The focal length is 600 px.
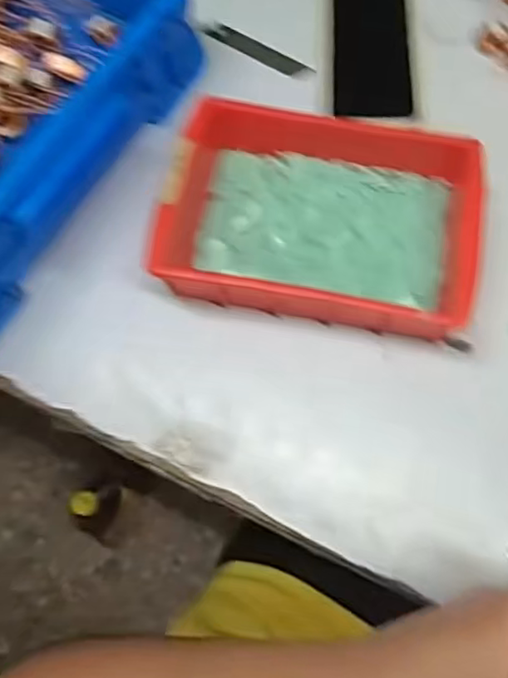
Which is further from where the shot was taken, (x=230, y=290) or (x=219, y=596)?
(x=219, y=596)

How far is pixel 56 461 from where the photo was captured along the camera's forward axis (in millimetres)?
1112

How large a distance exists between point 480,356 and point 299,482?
0.474 ft

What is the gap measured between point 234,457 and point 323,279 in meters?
0.127

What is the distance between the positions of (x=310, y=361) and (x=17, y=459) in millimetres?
860

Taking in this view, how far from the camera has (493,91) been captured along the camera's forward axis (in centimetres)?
44.0

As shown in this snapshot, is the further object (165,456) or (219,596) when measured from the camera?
(219,596)

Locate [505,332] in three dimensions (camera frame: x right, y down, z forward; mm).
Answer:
(175, -5, 401)

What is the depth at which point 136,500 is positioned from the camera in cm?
107.0

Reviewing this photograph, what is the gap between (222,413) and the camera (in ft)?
1.332

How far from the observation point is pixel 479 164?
36.1 cm

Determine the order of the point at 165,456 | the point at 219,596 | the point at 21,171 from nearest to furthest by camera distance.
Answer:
the point at 21,171 → the point at 165,456 → the point at 219,596

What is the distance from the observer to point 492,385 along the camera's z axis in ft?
1.295

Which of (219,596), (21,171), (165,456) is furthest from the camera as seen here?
(219,596)

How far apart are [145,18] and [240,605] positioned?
1.429ft

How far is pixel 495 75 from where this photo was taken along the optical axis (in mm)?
442

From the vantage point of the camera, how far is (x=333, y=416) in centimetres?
40.0

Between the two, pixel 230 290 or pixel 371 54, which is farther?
pixel 371 54

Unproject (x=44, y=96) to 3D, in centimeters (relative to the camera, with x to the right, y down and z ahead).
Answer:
(-15.7, -18.5, 44.7)

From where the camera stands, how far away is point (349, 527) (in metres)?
0.384

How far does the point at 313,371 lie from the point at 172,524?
739 mm

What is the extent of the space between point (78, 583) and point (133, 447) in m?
0.793

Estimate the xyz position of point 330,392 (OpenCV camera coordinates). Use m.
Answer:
(0.052, 0.032, 0.402)
